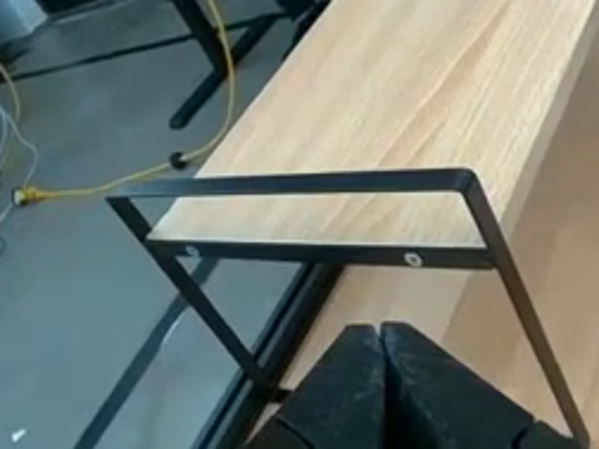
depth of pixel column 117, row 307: 2.34 m
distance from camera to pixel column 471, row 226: 0.29 m
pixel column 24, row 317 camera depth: 2.57 m
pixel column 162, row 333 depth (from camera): 2.13 m
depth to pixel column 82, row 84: 4.13 m
